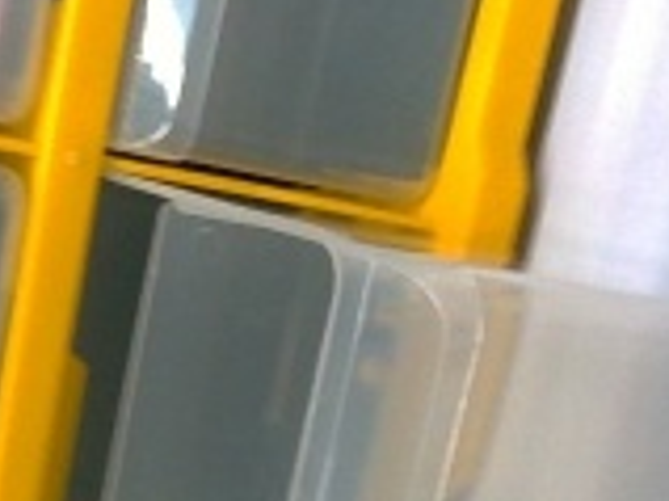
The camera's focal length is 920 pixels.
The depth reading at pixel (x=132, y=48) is seventeen centimetres.
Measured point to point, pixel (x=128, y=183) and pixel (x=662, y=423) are twelve centimetres apart.
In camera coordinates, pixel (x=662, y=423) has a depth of nineteen centimetres.
